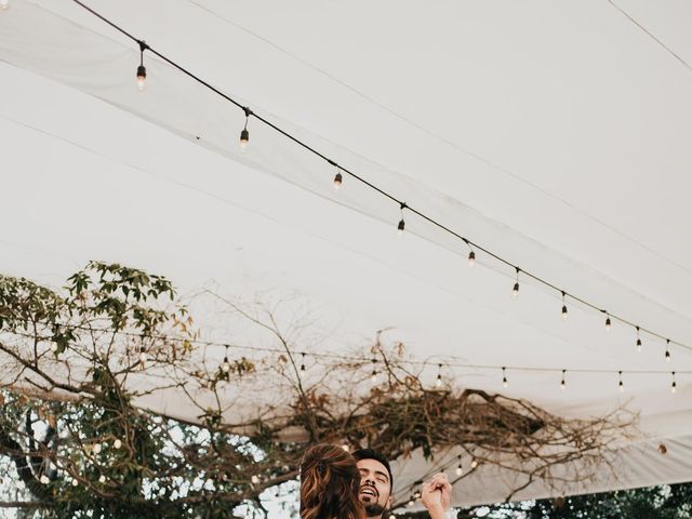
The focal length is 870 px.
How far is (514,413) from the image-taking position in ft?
23.4

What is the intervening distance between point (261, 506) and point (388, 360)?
1.94 metres

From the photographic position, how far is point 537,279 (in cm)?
475

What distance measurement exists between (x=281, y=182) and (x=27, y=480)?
4020 millimetres

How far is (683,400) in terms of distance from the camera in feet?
22.4

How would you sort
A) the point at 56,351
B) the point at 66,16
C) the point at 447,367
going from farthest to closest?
the point at 447,367
the point at 56,351
the point at 66,16

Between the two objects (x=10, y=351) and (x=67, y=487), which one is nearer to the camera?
(x=10, y=351)

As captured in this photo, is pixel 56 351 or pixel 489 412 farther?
pixel 489 412

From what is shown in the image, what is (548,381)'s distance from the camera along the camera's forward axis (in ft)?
21.6

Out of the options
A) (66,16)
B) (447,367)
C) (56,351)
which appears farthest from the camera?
(447,367)

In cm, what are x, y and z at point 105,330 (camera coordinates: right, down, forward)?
(-145, 43, 525)

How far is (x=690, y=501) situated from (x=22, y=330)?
18.8 ft

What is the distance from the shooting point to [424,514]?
833cm

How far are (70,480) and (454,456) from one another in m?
3.34

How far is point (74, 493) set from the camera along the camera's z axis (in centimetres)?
649

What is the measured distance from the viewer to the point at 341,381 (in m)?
6.69

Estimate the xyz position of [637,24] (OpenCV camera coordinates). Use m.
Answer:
(0.99, -0.80, 2.96)

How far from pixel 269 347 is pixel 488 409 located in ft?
6.66

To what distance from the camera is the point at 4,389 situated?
557cm

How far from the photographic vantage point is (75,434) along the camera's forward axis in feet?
18.3

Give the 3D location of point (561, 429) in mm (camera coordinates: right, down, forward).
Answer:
(1763, 1391, 7125)

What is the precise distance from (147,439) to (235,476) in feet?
2.34

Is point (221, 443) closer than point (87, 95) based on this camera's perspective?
No
